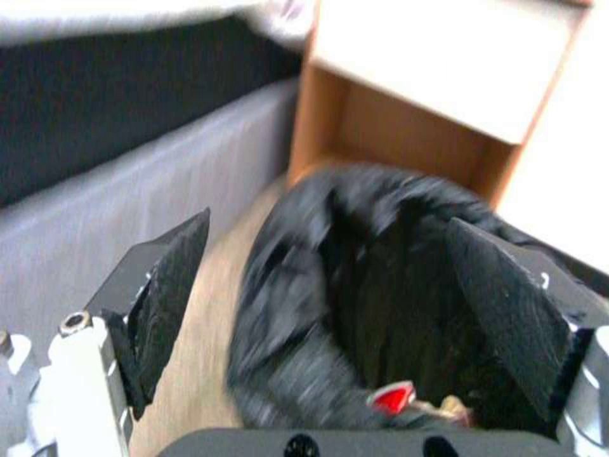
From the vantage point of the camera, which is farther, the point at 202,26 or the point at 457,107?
the point at 457,107

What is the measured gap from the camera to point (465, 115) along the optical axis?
1.642 ft

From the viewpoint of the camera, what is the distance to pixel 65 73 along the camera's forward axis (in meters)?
0.281

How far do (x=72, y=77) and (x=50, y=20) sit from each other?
49 millimetres

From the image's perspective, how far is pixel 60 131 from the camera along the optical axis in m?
0.302

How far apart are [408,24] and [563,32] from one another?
204 mm

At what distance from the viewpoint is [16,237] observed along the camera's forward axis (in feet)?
0.950

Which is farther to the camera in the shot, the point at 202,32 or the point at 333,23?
the point at 333,23

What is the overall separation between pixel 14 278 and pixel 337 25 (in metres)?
0.506

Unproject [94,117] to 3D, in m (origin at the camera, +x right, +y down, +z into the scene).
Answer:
(-0.224, -0.089, 0.327)

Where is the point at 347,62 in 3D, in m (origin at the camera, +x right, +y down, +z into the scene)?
(0.078, -0.219, 0.544)

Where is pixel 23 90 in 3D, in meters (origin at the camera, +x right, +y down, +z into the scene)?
(-0.236, -0.087, 0.257)

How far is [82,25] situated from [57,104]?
2.50 inches

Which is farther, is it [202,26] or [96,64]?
[202,26]

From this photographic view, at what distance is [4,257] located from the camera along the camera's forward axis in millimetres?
287

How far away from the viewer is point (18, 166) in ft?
0.925

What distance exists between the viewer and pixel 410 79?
1.685 ft

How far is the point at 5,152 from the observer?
26.8 cm

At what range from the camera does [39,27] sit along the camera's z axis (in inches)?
9.46

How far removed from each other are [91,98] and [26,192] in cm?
9.1

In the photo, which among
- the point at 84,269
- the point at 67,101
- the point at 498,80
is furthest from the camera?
the point at 498,80

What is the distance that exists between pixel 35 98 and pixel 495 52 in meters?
0.562

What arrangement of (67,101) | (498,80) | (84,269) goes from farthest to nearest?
(498,80)
(84,269)
(67,101)
